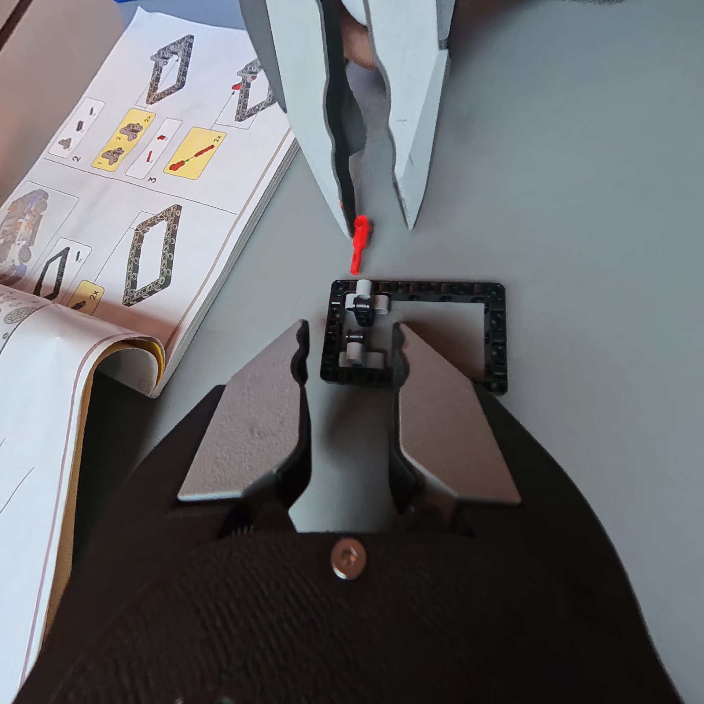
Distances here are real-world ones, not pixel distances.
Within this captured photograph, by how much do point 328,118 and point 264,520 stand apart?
162mm

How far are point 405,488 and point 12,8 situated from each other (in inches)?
22.66

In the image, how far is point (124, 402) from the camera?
0.546 ft

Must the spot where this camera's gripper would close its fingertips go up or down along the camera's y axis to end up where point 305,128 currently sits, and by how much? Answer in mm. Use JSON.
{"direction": "up", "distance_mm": 92}

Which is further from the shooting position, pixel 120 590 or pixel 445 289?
pixel 445 289

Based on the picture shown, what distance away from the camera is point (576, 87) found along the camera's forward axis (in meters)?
0.18

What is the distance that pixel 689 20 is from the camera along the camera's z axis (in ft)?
0.58

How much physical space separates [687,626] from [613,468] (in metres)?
0.06

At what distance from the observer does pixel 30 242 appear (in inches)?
7.97

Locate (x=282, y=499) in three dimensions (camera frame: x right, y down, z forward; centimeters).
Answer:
(-1.7, 3.6, 7.1)

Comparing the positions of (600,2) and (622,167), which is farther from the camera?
(600,2)

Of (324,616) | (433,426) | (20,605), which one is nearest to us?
(324,616)

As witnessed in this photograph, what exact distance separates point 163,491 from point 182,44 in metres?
0.34

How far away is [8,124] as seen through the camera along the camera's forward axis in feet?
0.82

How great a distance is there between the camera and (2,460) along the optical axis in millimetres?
132

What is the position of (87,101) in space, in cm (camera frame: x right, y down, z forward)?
(-20.9, -19.8, 23.3)

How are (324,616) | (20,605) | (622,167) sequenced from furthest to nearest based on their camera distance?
1. (622,167)
2. (20,605)
3. (324,616)

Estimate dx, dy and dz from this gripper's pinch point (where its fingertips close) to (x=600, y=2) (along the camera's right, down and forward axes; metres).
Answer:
(0.161, -0.211, 0.039)

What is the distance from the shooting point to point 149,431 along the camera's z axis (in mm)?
160

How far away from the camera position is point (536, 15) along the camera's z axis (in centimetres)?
19.6

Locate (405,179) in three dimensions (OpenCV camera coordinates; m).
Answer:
(0.024, -0.078, 0.134)

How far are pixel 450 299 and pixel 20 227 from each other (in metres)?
0.29

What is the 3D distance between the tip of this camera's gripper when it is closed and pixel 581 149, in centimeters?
16.5

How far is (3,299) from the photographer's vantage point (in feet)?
0.50

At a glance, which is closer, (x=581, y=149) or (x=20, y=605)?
(x=20, y=605)

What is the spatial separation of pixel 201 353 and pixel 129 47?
10.92 inches

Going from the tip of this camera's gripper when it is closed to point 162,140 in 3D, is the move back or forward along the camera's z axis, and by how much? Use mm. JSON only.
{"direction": "forward", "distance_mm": 60}
